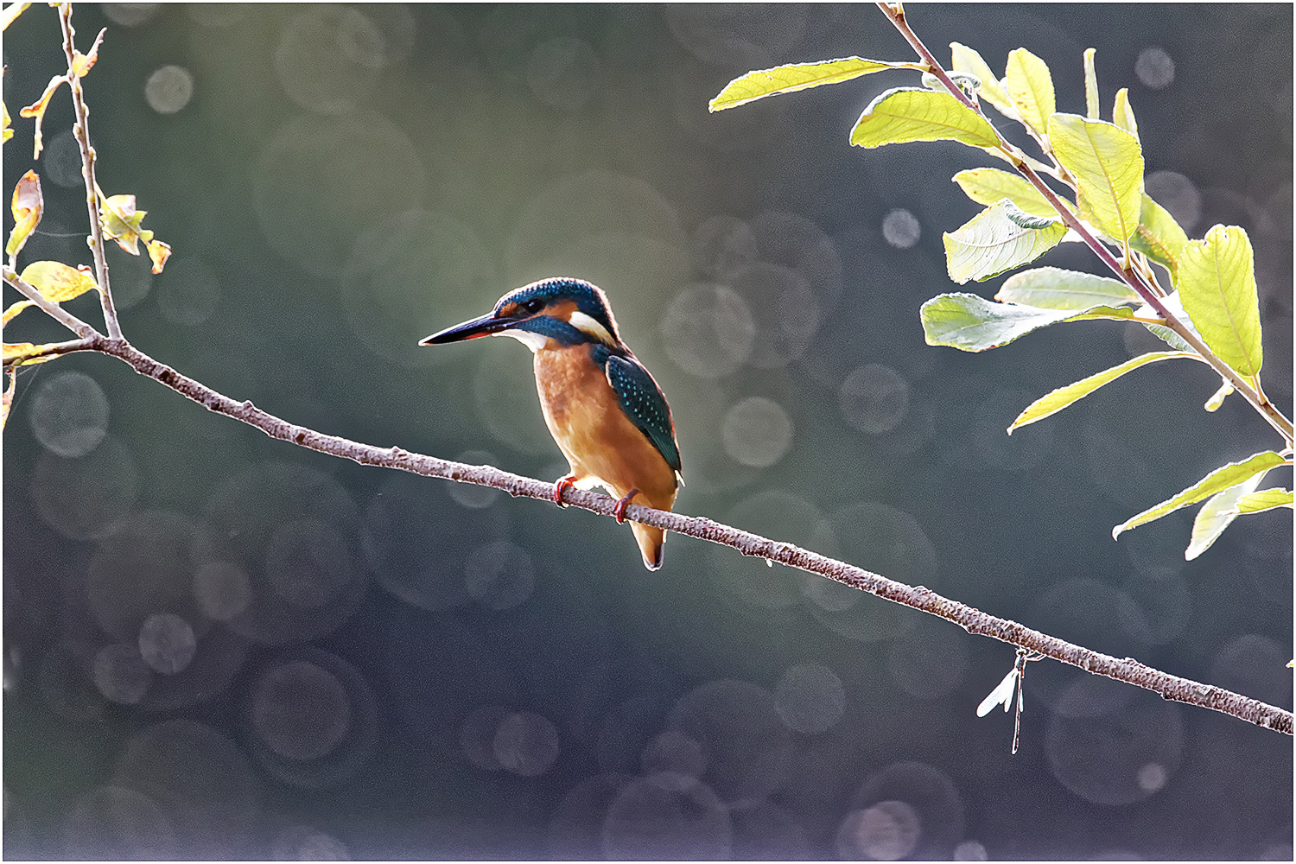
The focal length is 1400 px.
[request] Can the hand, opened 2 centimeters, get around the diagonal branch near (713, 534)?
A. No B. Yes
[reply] B
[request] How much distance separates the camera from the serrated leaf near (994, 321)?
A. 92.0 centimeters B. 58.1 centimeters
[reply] B
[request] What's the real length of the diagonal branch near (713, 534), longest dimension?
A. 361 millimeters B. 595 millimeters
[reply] B
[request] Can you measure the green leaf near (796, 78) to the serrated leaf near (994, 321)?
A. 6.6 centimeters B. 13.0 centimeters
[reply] B
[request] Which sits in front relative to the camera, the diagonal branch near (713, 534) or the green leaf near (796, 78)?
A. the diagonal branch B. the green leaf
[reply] B
